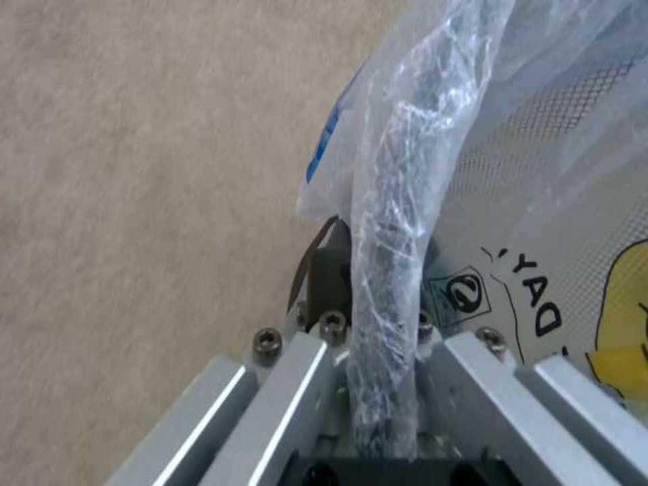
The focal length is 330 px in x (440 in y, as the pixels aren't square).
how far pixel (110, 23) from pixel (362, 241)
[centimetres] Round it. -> About 49cm
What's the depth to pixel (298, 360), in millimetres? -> About 91mm
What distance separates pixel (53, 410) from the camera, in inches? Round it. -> About 14in
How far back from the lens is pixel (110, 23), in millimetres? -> About 428mm
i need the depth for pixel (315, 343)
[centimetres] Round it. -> About 10cm
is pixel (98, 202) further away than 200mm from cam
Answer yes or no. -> Yes
